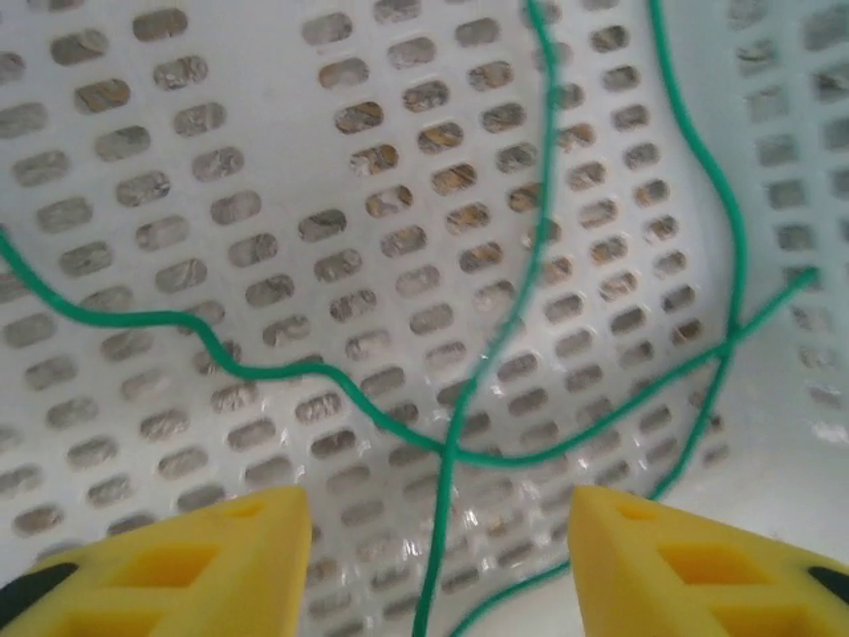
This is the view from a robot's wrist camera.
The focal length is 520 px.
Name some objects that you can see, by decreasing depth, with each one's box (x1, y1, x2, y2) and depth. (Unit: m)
- green wire: [0, 0, 817, 637], 0.126 m
- white plastic basket: [0, 0, 849, 637], 0.113 m

